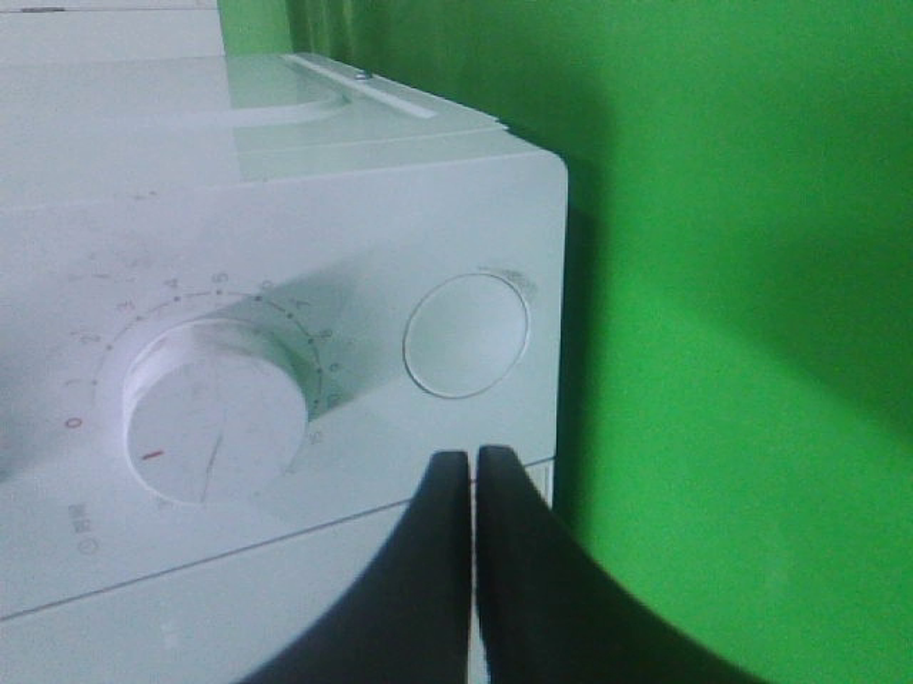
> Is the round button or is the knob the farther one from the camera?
round button
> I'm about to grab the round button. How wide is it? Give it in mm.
35
